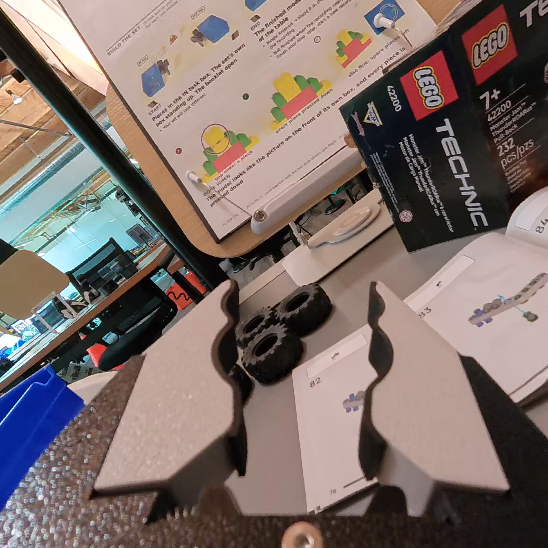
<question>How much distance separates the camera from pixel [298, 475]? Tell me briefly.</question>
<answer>The distance between the lens and pixel [298, 475] is 180 mm.</answer>
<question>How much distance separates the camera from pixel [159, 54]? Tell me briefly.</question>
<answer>The distance between the lens and pixel [159, 54] is 385 mm.</answer>
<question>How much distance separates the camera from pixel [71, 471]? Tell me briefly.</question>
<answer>The distance between the lens and pixel [71, 471] is 63 mm.</answer>
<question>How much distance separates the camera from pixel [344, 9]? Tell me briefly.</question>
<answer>The distance between the lens and pixel [344, 9] is 349 mm.</answer>
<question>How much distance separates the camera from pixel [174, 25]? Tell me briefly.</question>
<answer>The distance between the lens and pixel [174, 25] is 385 mm.</answer>
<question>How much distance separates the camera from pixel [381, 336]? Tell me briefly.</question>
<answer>The distance between the lens and pixel [381, 336] is 97 mm.</answer>
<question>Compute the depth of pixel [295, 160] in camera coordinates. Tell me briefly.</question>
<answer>Measured from the camera, pixel [295, 160] is 341 mm away.</answer>
